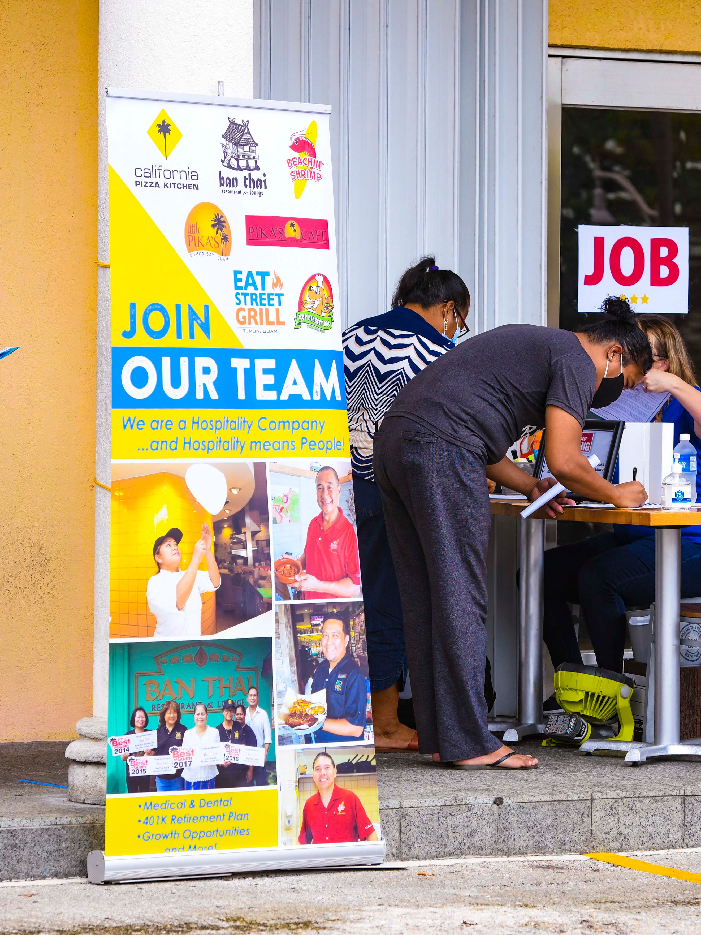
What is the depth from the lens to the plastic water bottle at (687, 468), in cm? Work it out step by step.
Opposite edges: (689, 434), (691, 501)
True span across the view: about 22.3 cm
Span in the image = sqrt((691 - 689)^2 + (501 - 434)^2) = 67 px
Focal length: about 2940 px
Depth = focal length * true span / span in the image = 2940 * 22.3 / 67 = 978.5 cm
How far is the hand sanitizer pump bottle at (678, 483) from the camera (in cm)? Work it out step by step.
Opposite edges: (678, 453), (678, 508)
True span across the view: about 17.7 cm
Span in the image = 508 - 453 = 55 px
Depth = focal length * true span / span in the image = 2940 * 17.7 / 55 = 946.1 cm
